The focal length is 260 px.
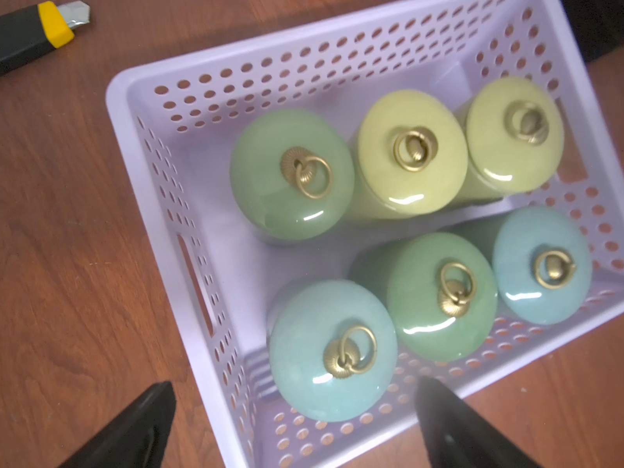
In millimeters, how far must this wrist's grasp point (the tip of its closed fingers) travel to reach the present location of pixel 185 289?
93

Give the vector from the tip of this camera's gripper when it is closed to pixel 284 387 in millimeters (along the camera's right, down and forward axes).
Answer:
(-11, 31, 56)

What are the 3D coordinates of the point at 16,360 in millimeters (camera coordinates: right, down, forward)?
(-238, 95, 195)

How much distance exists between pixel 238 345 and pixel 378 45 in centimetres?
26.9

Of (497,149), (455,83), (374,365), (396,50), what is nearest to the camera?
(374,365)

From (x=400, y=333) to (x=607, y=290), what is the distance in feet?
0.62

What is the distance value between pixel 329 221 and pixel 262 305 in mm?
111

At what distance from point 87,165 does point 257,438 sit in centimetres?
25.0

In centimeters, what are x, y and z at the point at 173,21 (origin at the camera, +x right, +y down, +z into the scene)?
(-13.0, -18.6, 24.1)

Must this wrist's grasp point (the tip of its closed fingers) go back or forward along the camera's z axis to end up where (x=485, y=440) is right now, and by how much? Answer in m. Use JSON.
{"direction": "back", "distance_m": 0.027}

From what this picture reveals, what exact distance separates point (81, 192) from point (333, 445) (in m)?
0.27

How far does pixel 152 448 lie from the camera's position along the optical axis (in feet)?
0.24

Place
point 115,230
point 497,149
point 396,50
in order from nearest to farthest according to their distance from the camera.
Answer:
point 497,149 < point 115,230 < point 396,50

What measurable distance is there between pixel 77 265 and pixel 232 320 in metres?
0.14

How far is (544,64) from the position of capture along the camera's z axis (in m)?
0.24

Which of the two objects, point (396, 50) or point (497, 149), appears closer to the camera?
point (497, 149)

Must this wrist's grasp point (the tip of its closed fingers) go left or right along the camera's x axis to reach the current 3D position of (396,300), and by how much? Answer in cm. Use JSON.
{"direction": "right", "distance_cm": 5.8}

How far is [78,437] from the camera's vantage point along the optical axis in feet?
0.65

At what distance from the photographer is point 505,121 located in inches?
7.56

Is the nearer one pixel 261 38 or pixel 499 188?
pixel 261 38

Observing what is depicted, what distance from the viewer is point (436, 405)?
0.280 feet

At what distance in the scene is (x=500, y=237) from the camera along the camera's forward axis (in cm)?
18.9

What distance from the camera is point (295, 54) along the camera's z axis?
19.4cm

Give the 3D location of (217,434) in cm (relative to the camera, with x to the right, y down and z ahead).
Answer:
(-5.5, 10.9, 14.6)

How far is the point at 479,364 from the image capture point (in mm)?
192

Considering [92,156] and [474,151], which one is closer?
[474,151]

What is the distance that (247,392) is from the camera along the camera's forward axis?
0.669 ft
